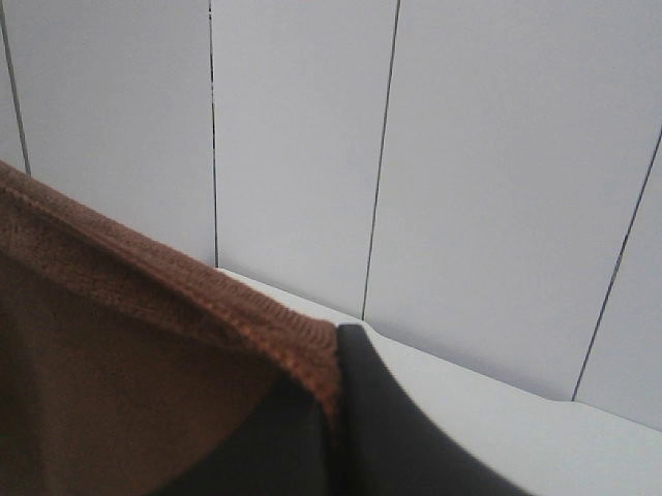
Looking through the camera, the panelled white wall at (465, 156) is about 78.0 centimetres away.
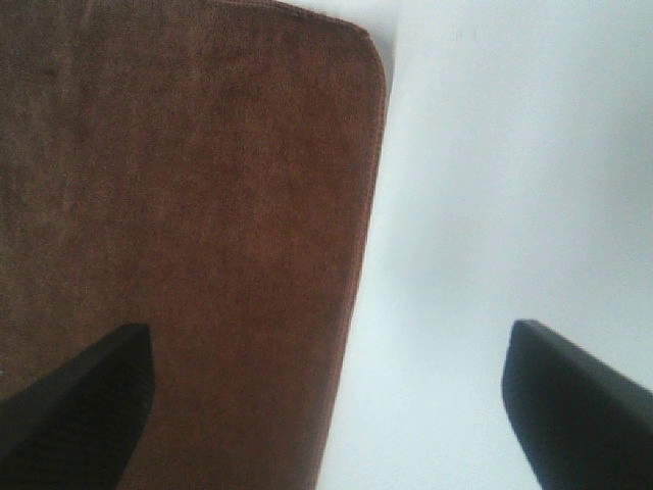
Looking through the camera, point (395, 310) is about 24.7 centimetres away.
